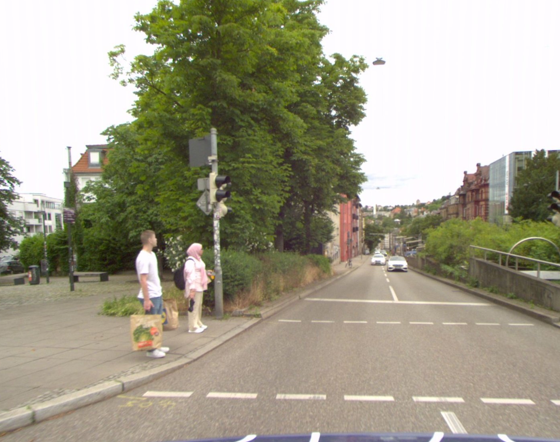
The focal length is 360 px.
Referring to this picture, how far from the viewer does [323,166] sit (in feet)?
42.4

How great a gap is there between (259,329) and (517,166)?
222ft

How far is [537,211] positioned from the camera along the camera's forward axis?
49.3 metres

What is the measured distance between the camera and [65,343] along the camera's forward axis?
6.65 m

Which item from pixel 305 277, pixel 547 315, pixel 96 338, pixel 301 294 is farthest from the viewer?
pixel 305 277

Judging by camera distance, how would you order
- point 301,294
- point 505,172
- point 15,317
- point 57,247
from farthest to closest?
point 505,172
point 57,247
point 301,294
point 15,317

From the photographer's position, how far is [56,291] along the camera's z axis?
1673cm

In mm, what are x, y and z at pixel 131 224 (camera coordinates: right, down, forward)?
(-6759, 232, 18008)

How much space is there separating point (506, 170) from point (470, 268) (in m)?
61.9

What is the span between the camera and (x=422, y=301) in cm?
1174

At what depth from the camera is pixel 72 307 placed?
435 inches

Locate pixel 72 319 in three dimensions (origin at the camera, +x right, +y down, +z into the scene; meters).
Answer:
(-4.90, 2.41, 9.21)

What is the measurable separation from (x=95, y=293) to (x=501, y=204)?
71.2m

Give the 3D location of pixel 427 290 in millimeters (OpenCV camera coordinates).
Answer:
(6756, 3131, 15528)

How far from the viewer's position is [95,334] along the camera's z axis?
7.34m

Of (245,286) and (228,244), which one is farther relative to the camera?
(228,244)

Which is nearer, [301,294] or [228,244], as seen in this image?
[228,244]

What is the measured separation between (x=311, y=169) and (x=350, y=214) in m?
53.2

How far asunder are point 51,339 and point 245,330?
3.51m

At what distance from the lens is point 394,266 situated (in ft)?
107

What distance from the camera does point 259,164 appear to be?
379 inches

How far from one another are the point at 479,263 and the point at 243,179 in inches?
417

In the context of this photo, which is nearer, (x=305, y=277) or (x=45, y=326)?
(x=45, y=326)
